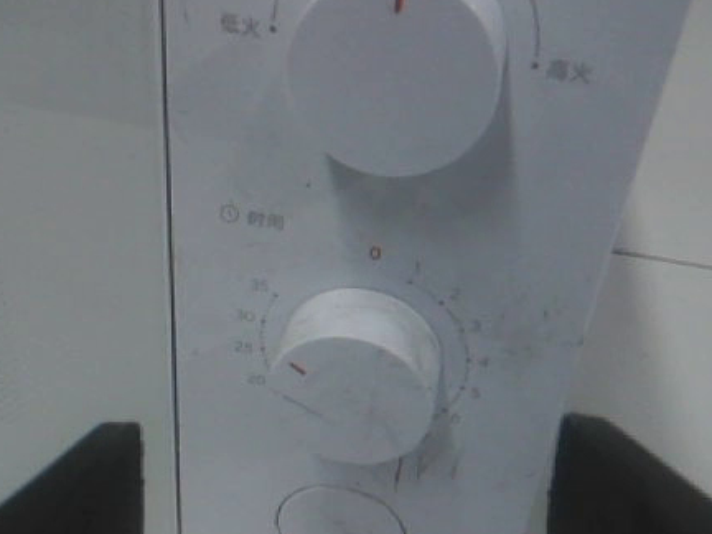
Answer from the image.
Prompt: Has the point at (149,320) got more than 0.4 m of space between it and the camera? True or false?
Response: False.

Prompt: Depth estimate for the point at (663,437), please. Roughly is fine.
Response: Roughly 0.34 m.

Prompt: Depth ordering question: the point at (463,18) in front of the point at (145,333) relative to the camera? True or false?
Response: True.

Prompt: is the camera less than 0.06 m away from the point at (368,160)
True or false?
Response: False.

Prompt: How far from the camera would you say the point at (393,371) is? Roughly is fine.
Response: It's 0.17 m away.

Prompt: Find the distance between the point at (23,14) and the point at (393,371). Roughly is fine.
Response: Close to 0.10 m.

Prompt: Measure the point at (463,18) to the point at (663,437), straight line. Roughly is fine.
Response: About 0.26 m, straight-line.

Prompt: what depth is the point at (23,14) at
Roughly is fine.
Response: Looks like 0.16 m.

